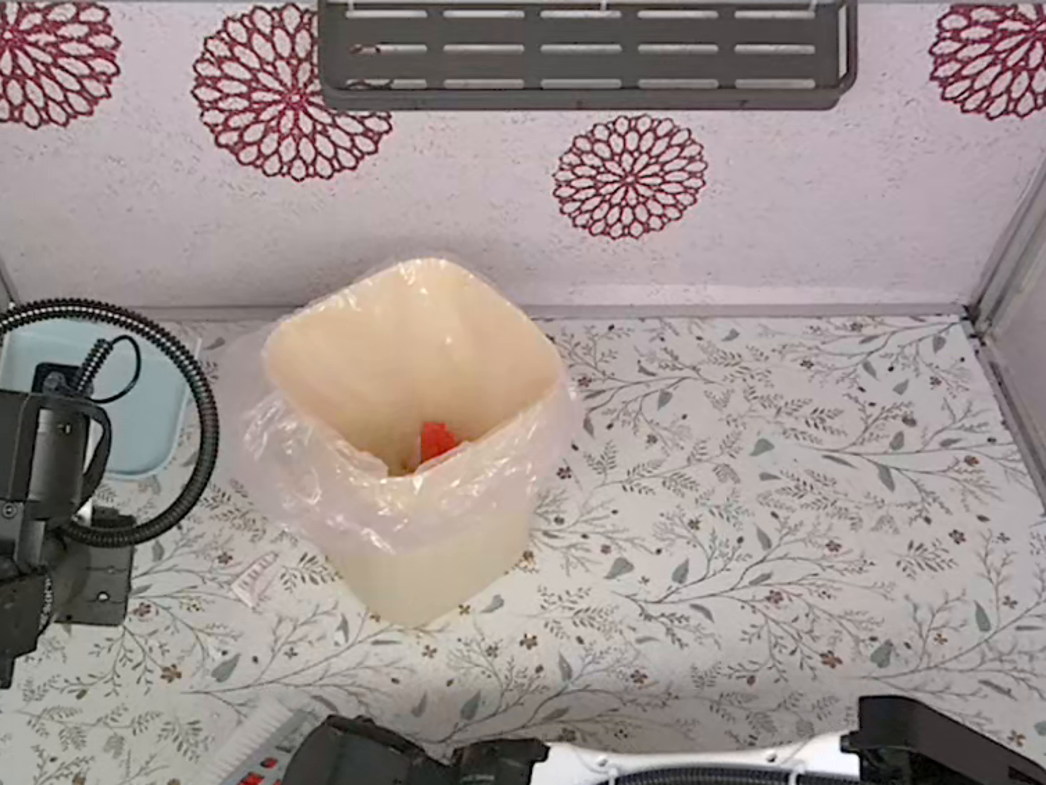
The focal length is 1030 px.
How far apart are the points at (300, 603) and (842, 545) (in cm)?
54.1
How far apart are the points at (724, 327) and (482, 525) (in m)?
0.557
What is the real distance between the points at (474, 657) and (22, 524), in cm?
56.4
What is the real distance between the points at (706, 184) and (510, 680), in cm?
58.8
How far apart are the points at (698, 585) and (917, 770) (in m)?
0.500
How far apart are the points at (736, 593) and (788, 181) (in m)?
0.468
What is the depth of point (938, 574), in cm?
102.1
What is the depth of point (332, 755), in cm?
59.7
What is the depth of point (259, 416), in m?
0.802
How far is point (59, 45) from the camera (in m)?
1.004
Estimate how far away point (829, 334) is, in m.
1.226
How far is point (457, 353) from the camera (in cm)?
95.5
